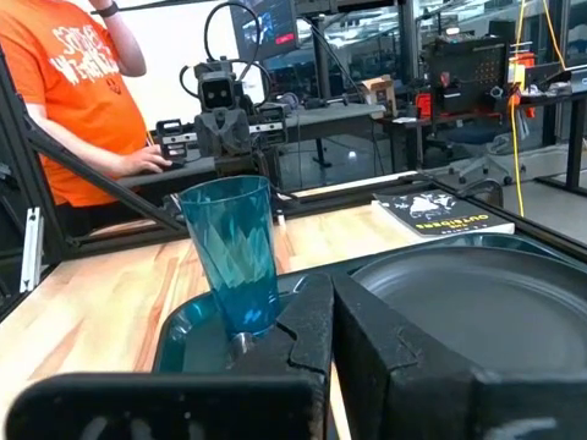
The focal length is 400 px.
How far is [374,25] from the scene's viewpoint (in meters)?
3.373

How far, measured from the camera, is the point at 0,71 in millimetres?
627

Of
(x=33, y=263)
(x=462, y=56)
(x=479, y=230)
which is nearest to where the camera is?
(x=479, y=230)

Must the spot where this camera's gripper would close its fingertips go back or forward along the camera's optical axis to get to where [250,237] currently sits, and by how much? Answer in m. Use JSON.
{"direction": "forward", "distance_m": 0.274}

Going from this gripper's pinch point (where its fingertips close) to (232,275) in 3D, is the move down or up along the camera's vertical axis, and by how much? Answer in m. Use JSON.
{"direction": "down", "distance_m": 0.036}

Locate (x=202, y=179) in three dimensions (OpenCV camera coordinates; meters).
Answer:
(-0.249, -0.112, 1.089)

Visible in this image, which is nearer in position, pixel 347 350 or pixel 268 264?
pixel 347 350

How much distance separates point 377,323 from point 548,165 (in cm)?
398.5

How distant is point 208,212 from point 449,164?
11.450 feet

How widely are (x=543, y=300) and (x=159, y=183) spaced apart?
3.043 feet

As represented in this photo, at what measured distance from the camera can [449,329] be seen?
1.250 feet

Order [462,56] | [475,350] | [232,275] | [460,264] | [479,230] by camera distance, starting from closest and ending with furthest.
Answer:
[475,350] → [232,275] → [460,264] → [479,230] → [462,56]

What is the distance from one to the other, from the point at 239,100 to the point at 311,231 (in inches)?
9.79

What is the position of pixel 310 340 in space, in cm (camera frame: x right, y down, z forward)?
(0.3, 2.0, 6.7)

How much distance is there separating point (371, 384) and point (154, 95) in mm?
3244

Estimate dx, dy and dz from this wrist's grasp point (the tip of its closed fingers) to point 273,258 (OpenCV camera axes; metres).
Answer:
(-0.032, 0.022, 0.308)

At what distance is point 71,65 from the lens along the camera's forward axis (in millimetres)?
1023

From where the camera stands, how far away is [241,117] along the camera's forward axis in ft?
1.815

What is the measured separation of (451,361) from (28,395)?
55mm

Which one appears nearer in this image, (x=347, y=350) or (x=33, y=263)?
(x=347, y=350)

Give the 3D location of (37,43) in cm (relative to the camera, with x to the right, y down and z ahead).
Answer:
(-61.5, -42.4, 94.9)

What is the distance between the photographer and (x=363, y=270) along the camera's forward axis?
0.444m

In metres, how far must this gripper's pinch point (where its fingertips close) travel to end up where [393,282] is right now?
0.355

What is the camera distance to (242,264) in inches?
15.37

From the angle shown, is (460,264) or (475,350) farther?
(460,264)

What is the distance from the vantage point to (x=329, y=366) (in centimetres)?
6.2

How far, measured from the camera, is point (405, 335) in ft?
0.227
